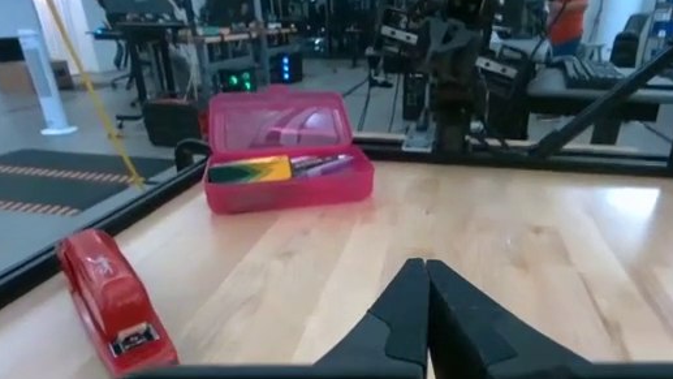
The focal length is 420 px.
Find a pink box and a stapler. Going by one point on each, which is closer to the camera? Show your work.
Pink box: at (276, 123), depth ≈ 65.9 cm
Stapler: at (123, 326), depth ≈ 26.7 cm
Depths: 26.7 < 65.9
Answer: stapler
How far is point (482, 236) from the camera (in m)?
0.47
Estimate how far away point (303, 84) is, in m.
4.43
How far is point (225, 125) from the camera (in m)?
0.64
